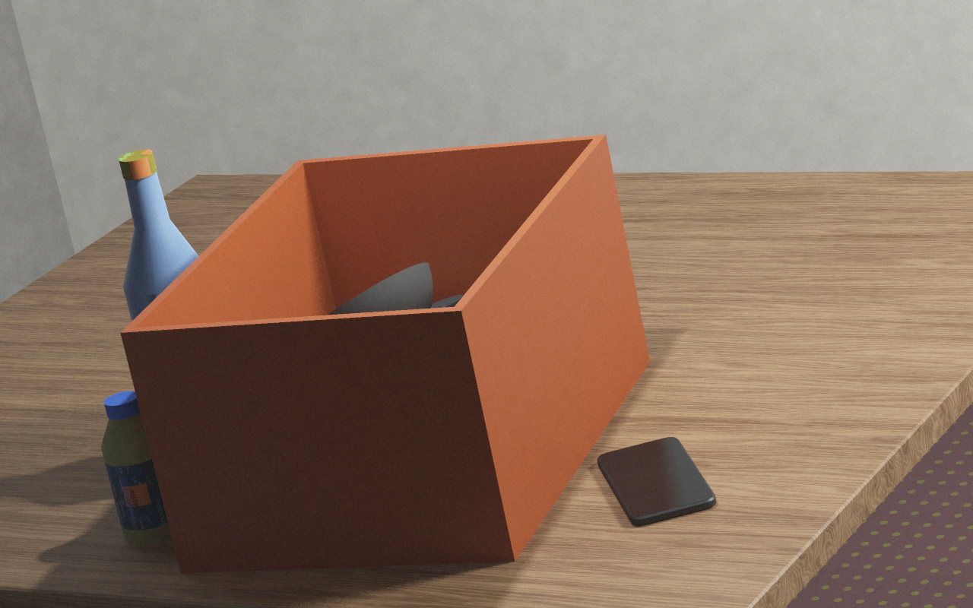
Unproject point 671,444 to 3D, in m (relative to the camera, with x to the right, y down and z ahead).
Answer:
(0.157, 0.119, 2.891)

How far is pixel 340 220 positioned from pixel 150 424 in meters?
0.393

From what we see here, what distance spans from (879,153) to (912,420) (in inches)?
94.12

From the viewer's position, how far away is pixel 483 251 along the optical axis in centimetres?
309.8

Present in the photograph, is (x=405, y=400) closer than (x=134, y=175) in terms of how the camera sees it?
Yes

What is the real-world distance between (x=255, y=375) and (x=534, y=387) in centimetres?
23.3

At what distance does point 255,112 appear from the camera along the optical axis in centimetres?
547.6

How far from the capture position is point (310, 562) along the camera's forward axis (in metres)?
2.815

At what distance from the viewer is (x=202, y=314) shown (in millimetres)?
2908

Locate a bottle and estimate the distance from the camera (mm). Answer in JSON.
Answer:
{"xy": [133, 473], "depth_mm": 2906}

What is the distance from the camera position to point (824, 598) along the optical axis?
15.406 ft

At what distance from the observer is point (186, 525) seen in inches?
111.79

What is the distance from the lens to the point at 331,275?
10.361ft

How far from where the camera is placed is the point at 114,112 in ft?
18.193

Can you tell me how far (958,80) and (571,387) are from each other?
235.9 cm

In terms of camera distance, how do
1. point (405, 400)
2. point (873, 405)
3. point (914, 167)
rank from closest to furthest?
point (405, 400)
point (873, 405)
point (914, 167)

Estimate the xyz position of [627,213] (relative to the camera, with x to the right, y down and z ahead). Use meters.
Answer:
(0.144, -0.093, 3.492)

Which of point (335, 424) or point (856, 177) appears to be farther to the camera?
point (856, 177)
